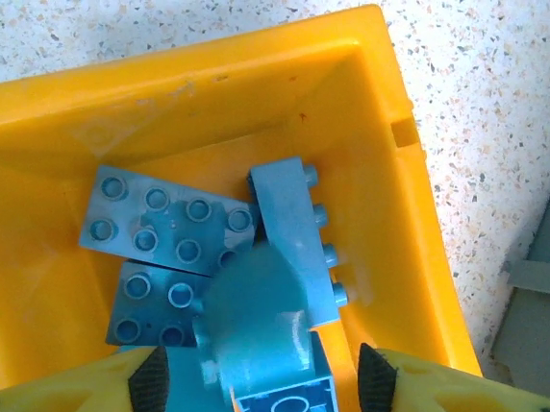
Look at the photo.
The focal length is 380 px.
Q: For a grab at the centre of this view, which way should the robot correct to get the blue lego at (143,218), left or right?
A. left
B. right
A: A. left
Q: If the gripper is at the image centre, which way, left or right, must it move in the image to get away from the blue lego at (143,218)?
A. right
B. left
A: A. right
